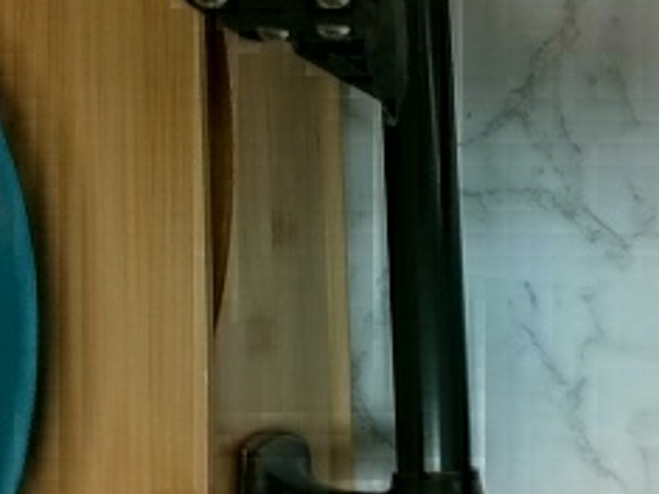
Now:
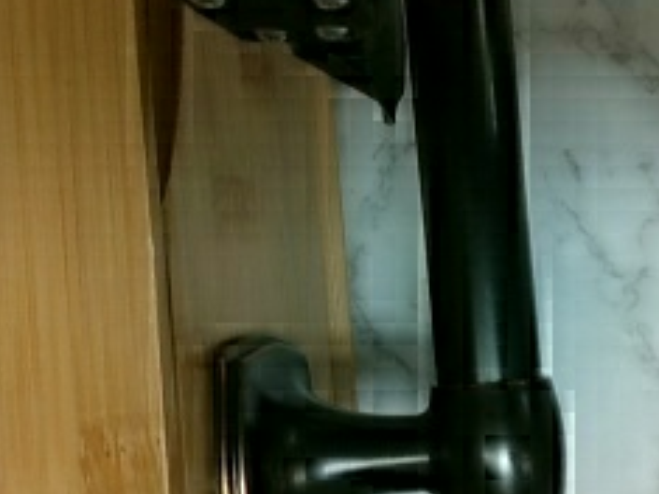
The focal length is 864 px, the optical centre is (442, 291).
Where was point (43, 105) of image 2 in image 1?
[139, 285]
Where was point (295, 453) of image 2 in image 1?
out of view
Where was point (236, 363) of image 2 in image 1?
[254, 453]
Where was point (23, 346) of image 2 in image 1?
[118, 440]
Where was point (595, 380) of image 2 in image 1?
[543, 465]
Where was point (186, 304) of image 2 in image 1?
[223, 412]
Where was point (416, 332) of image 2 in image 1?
hidden
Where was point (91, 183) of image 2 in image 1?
[167, 336]
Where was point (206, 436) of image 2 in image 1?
out of view
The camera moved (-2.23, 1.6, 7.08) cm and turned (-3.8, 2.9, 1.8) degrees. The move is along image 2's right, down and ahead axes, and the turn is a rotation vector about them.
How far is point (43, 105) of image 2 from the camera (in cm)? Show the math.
In image 1: (139, 285)
Lens distortion: small
With the camera's turn undone = (139, 285) rotated by (3.8, -2.9, -1.8) degrees = (87, 237)
Disparity in y = 237 - 105 = 132 px
Pixels from centre = 237 - 291 = -54 px
Depth = (focal length × move down - pixels from centre × move ahead) / disparity = (864 × 1.6 - (-54) × 7.08) / 132 = (1382.4 - (-382.32)) / 132 = 1764.72 / 132 = 13.4 cm
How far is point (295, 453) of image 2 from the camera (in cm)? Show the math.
In image 1: out of view, so can't triangulate
Estimated depth ≈ 16.2 cm
